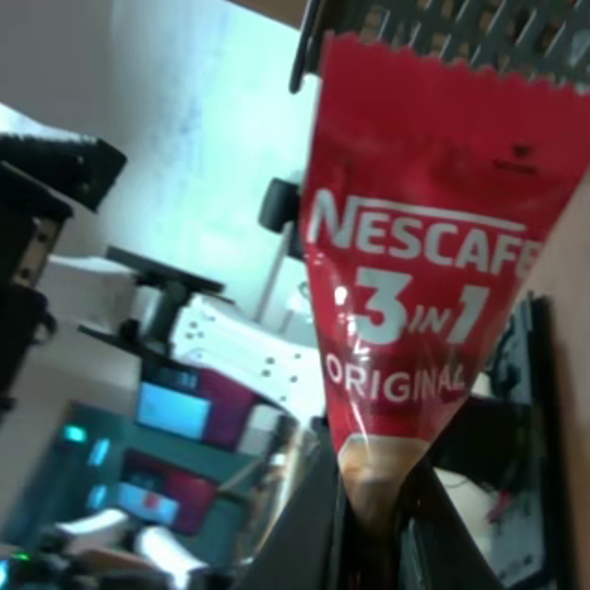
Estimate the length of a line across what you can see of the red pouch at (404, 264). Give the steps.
True size ≈ 2.9 cm
Opposite edges: (301, 206), (506, 322)
Size in the image = √((506 - 301)² + (322 - 206)²) = 236 px
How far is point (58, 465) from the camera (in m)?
3.633
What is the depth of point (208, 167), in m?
2.942
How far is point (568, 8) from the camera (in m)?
0.393
